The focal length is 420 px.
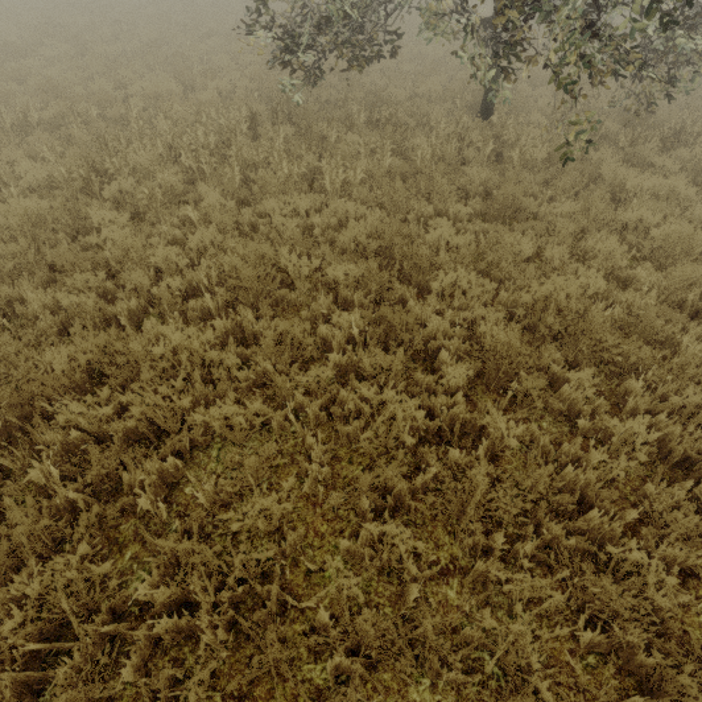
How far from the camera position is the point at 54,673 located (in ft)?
9.37

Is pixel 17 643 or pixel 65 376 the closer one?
pixel 17 643

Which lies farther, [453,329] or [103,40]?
[103,40]

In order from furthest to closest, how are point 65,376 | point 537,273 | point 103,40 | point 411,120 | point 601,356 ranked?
point 103,40, point 411,120, point 537,273, point 601,356, point 65,376

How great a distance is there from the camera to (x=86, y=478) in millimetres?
3515

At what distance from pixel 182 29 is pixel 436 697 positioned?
23246mm

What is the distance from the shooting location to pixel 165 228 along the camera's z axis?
6446 mm

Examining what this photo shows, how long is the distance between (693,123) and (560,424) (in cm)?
1040

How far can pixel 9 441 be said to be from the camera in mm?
4214

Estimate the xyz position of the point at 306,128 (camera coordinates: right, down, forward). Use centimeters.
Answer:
(-91, -469, 890)

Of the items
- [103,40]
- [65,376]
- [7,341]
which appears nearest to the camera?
[65,376]

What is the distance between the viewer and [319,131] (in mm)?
9766

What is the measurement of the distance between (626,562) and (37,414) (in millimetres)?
5109

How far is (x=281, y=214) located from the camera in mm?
6929

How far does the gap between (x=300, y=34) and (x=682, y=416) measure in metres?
9.52

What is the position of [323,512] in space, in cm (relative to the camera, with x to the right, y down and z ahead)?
(-23, 140, 368)

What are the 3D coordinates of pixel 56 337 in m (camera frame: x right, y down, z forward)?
(-3.44, -0.17, 5.09)

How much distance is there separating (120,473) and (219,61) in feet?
47.8

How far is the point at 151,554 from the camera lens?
3456 mm

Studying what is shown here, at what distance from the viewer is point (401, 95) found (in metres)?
11.1

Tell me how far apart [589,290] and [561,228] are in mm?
1421

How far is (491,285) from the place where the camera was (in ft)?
18.2

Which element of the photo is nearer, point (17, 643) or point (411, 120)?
point (17, 643)
